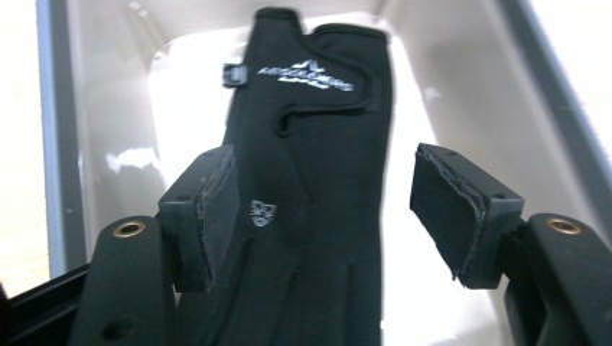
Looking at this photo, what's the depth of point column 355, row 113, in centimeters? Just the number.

21.3

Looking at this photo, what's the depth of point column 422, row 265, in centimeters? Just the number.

19.1

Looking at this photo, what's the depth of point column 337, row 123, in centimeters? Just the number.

21.0

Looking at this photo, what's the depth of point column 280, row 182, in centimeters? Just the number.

19.3

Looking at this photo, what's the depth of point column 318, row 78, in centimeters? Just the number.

21.7

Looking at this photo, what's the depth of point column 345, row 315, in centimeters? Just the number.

17.1

